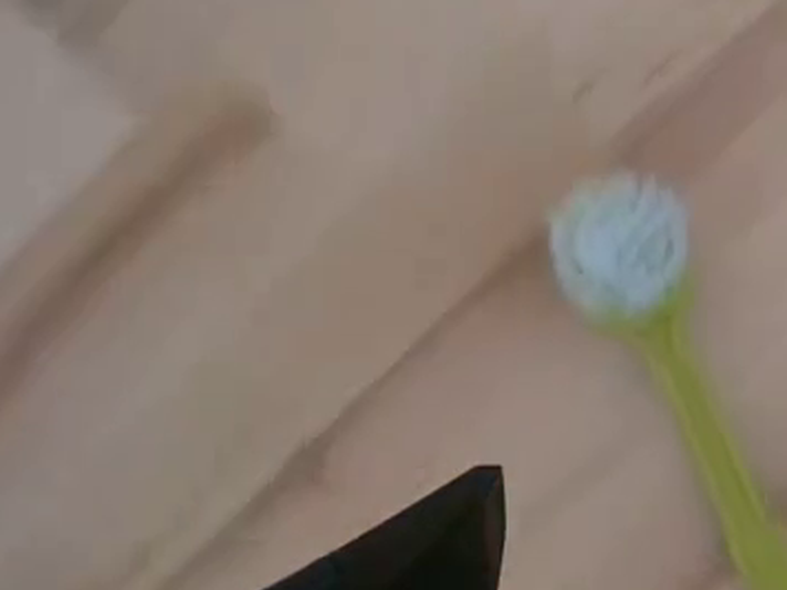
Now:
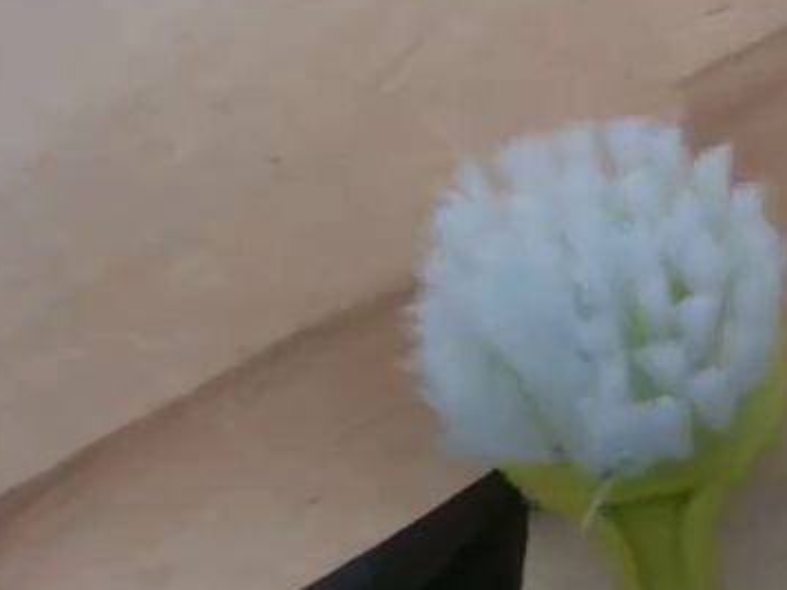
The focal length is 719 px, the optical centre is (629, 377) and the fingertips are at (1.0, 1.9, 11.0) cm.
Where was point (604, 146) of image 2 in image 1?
[612, 191]
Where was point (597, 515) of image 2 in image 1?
[634, 336]
